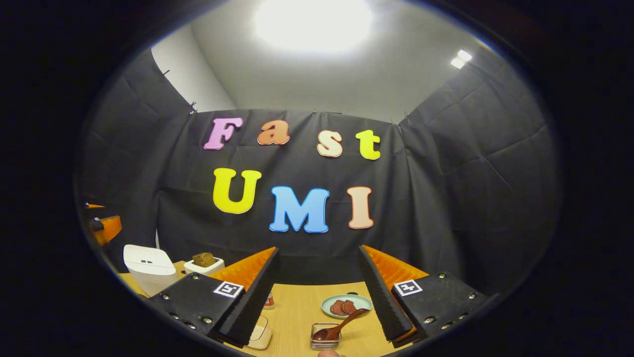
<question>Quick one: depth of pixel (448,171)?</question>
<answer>70.9 cm from the camera.</answer>
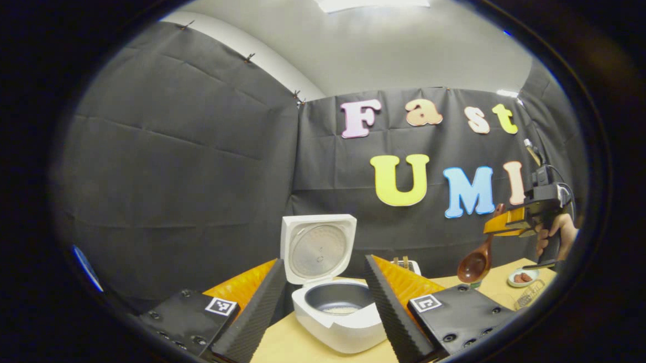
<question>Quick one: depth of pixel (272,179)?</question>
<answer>108.7 cm from the camera.</answer>
